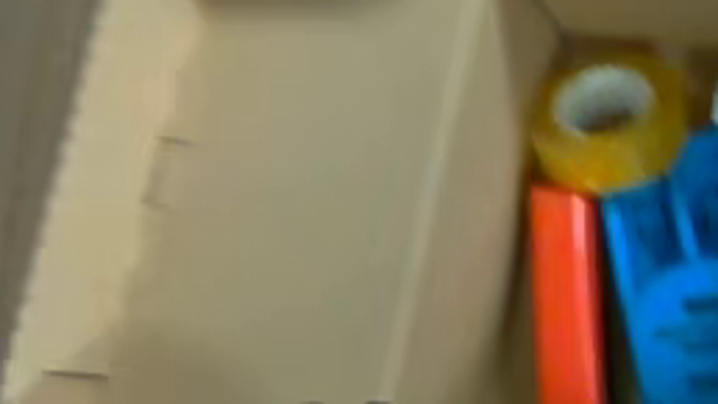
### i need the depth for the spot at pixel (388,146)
The spot at pixel (388,146) sits about 29.0 centimeters away.

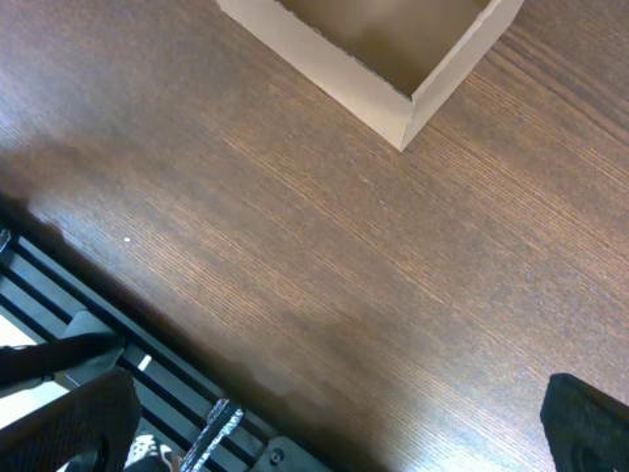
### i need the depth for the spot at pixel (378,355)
The spot at pixel (378,355) sits about 32.1 centimeters away.

